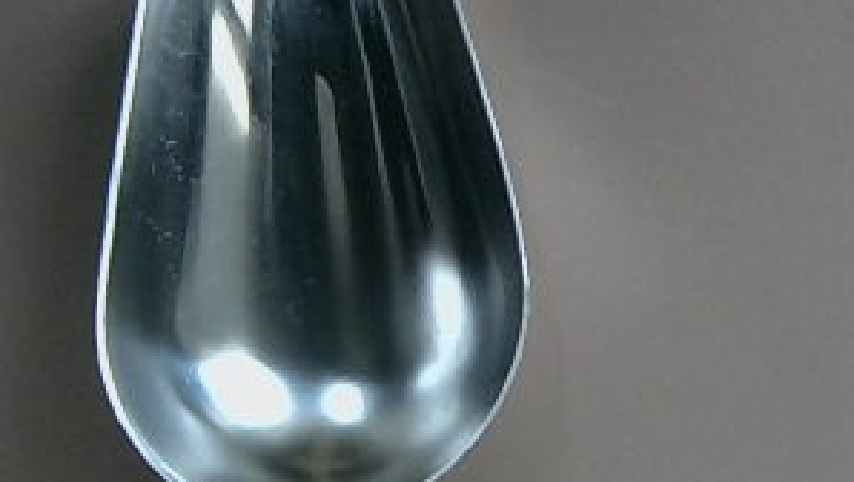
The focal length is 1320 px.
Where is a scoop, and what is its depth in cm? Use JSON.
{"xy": [313, 259], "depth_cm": 30.7}
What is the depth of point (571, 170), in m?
0.32
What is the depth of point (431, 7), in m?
0.30
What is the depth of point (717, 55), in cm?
32.1
